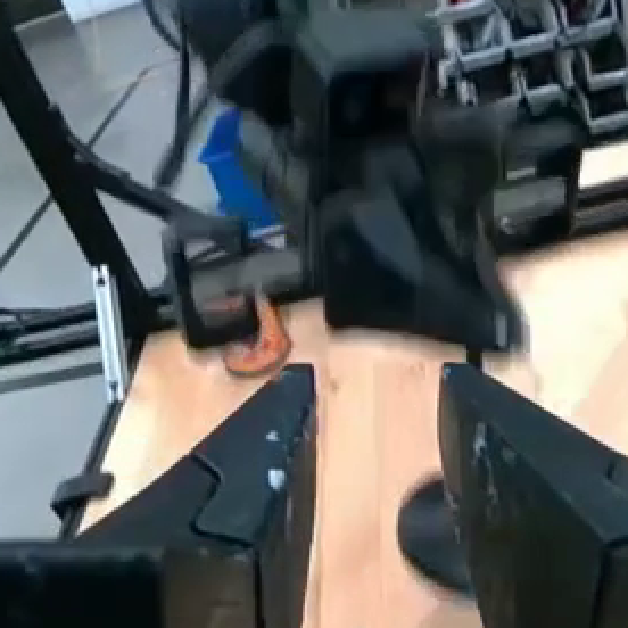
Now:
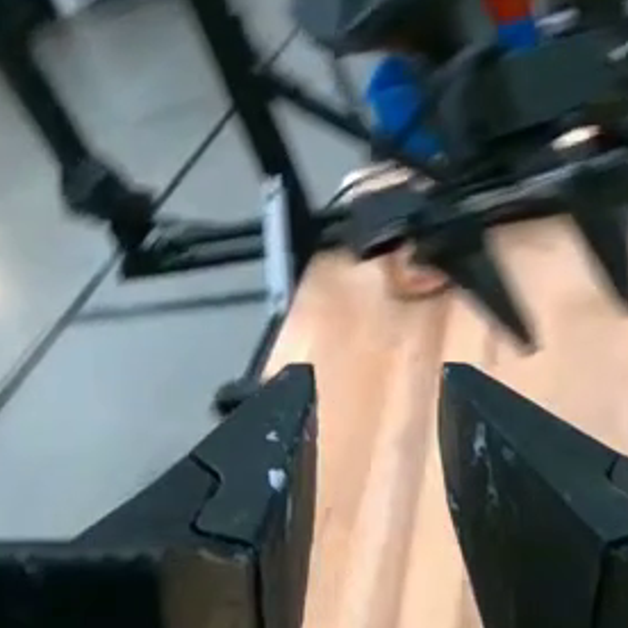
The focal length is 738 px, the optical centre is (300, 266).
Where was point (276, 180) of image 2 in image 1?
[103, 267]
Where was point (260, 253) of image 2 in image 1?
[93, 338]
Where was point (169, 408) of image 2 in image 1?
[14, 494]
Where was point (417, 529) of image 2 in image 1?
hidden
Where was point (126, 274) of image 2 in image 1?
out of view
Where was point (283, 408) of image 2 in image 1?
on the gripper
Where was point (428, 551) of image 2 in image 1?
out of view
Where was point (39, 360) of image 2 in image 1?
out of view
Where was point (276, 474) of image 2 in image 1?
on the gripper
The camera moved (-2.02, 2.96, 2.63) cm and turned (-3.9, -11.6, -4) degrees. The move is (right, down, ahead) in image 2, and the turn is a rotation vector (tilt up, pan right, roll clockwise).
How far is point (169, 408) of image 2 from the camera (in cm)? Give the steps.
Match in image 1: (14, 494)
Lens distortion: small
Corrected for the turn = (14, 494) rotated by (3.9, 11.6, 4) degrees = (167, 415)
Shift in y = 415 - 408 = 7 px, too small to triangulate
Estimated depth ≈ 226.1 cm
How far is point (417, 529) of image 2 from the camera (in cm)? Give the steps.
Match in image 1: hidden, so can't triangulate
Estimated depth ≈ 52.6 cm
